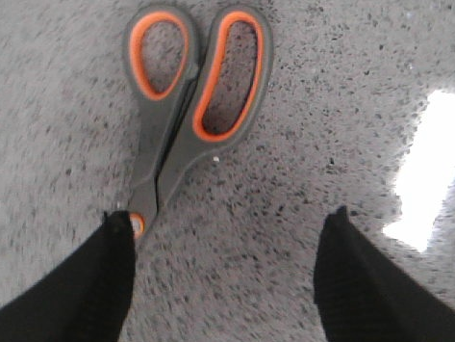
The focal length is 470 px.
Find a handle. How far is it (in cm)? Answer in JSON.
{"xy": [193, 143], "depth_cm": 23.2}
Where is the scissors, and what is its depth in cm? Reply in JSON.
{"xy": [174, 136], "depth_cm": 23.9}
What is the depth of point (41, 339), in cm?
6.5
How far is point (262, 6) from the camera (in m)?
0.24
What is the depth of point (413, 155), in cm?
22.4
